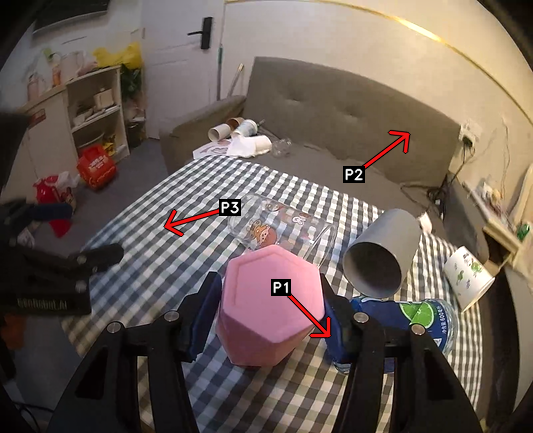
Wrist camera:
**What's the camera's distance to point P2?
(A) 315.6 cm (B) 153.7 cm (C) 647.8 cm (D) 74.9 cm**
D

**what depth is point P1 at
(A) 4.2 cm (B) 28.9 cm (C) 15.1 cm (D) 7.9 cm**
D

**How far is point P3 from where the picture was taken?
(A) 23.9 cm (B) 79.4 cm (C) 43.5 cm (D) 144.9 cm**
A

